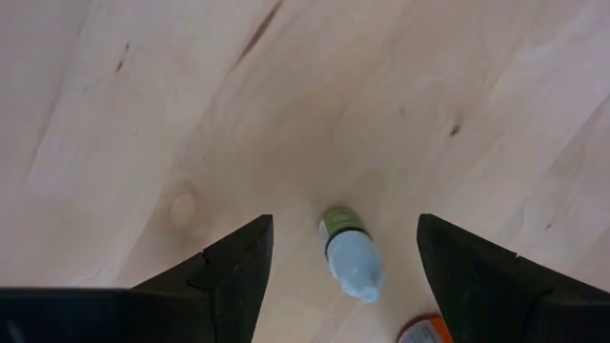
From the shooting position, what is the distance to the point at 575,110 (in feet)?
0.439

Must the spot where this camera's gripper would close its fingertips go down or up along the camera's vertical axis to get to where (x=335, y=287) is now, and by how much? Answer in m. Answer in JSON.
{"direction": "down", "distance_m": 0.033}

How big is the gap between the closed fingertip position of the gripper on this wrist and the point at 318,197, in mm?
23

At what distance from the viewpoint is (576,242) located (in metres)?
0.151

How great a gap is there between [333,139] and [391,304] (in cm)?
8.6

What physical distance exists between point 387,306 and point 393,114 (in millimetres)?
91

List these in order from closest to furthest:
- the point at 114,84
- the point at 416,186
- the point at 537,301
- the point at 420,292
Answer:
the point at 537,301 → the point at 420,292 → the point at 114,84 → the point at 416,186

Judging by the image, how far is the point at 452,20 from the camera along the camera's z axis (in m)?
0.117

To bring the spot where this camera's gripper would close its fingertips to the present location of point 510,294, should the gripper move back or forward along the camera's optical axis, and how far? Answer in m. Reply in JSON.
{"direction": "back", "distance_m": 0.054}

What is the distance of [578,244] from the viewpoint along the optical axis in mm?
151

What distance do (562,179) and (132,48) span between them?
19.0 cm

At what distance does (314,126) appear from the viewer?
0.398ft

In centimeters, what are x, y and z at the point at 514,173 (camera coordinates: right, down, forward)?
(9.3, 0.0, 13.8)

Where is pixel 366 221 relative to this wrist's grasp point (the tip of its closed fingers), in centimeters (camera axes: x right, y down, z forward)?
(1.5, 0.1, 2.5)

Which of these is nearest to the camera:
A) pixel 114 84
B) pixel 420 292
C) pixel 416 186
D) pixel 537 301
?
pixel 537 301

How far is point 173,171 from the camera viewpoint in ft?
0.400

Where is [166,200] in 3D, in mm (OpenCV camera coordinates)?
(-57, 11, 125)

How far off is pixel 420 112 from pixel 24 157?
0.508 ft

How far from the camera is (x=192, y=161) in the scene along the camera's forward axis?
0.400 feet

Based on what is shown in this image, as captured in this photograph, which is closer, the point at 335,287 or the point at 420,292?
the point at 420,292

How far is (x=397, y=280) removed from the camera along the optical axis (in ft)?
0.475

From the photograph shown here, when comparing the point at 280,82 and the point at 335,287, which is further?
the point at 335,287

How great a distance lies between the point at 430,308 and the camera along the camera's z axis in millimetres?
81

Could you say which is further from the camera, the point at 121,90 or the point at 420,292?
the point at 121,90

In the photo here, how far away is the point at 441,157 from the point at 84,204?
14.8 cm

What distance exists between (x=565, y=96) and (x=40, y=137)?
213 millimetres

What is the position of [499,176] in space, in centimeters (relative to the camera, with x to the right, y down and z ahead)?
(8.6, 0.1, 13.7)
